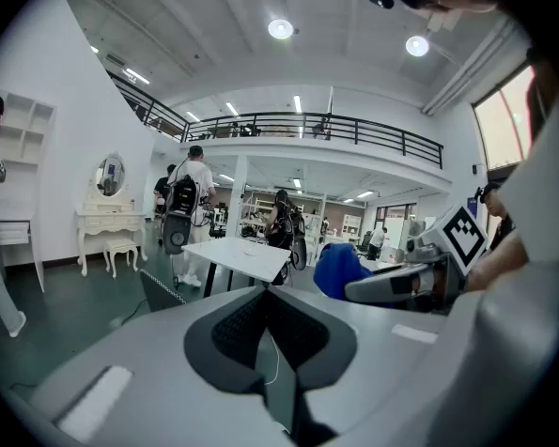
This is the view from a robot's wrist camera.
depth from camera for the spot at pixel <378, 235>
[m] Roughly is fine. About 4.4 m.
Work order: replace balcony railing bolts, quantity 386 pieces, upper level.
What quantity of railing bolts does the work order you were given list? The work order lists 386 pieces.
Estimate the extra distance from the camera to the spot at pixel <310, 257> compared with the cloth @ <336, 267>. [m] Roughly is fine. About 3.2 m.
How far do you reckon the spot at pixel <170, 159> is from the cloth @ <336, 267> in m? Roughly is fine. About 5.8 m.
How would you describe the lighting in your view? Bright, cool indoor lighting.
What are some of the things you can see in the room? I can see a white table, a vanity with an oval mirror and a stool, several people, and a balcony with a dark railing.
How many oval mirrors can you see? One.
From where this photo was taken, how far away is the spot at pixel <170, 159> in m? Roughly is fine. About 3.9 m.
